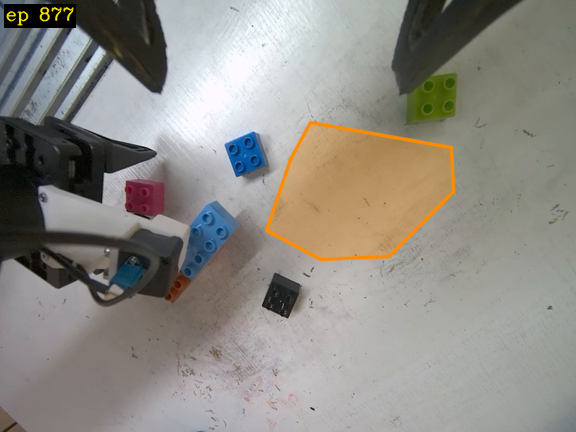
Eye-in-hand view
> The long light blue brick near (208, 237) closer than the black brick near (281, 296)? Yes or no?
Yes
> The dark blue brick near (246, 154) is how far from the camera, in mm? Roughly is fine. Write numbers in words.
Two hundred twenty-six millimetres
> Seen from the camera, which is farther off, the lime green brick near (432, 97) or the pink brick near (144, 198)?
The pink brick
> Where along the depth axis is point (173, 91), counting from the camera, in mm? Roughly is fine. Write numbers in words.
Two hundred thirty-nine millimetres
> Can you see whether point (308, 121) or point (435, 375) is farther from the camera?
Point (435, 375)
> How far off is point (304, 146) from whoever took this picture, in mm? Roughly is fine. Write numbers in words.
Two hundred thirty-eight millimetres
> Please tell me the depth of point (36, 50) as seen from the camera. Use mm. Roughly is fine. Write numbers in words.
Two hundred forty millimetres
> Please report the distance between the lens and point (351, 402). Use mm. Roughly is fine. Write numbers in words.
Two hundred ninety-five millimetres
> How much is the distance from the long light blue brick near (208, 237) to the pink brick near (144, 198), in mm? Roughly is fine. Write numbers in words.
Ninety-six millimetres
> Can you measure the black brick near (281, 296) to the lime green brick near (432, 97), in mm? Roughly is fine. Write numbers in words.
Two hundred eighteen millimetres
